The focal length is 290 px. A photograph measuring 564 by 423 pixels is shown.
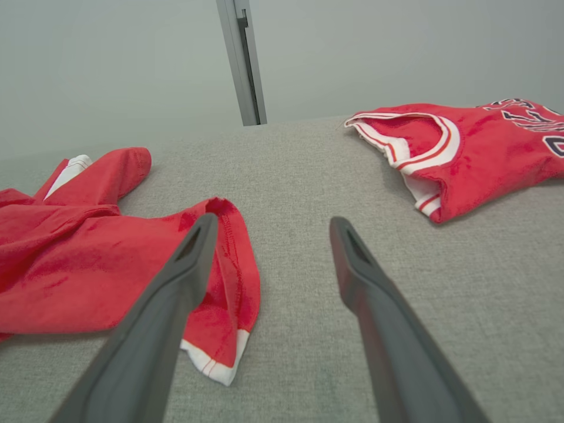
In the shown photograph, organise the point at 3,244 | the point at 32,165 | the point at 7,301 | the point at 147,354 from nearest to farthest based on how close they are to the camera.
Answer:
the point at 147,354 < the point at 7,301 < the point at 3,244 < the point at 32,165

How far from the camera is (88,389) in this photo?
0.051 m

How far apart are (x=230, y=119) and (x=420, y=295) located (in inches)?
26.00

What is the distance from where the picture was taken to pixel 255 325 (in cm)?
17.4

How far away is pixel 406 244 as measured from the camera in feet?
0.681

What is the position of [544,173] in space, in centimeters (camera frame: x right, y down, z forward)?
(22.0, -3.2, 23.7)

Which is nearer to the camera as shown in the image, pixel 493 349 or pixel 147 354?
pixel 147 354

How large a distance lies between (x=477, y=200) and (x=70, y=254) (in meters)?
0.298

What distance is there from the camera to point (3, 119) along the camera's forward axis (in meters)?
0.754

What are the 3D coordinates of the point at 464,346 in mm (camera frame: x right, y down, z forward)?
(97, 72, 153)

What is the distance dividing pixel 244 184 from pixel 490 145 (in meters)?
0.226

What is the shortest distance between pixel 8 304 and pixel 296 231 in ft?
0.662

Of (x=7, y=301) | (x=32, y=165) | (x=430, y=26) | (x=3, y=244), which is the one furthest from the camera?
(x=430, y=26)

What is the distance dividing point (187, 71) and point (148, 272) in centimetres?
62.3

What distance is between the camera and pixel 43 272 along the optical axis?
0.643ft

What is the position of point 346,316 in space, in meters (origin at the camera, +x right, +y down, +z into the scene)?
(0.038, 0.062, 0.172)

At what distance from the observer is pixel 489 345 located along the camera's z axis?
0.152 metres

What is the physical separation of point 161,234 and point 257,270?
7.4cm

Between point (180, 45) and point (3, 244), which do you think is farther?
point (180, 45)

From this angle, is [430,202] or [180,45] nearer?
[430,202]

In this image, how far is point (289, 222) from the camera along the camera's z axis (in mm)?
237

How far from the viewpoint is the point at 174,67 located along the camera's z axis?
657 millimetres

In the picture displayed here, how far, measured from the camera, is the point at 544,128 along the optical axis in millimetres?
271
